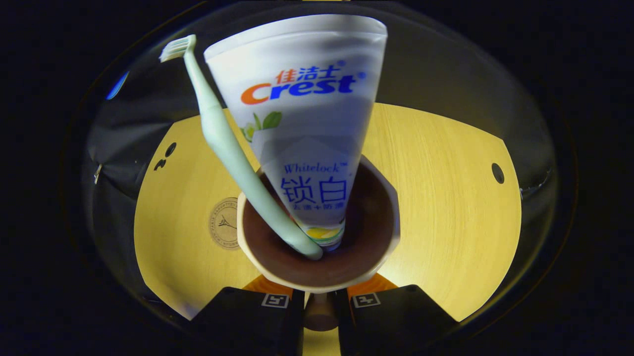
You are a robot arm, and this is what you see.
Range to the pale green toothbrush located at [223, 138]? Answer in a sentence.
The pale green toothbrush located at [223, 138] lies at roughly 2.1in from the camera.

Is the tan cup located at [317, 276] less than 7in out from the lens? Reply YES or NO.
YES

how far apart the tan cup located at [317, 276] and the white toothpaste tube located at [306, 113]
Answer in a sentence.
In the real scene, the tan cup located at [317, 276] and the white toothpaste tube located at [306, 113] are separated by 3.6in, point to point.

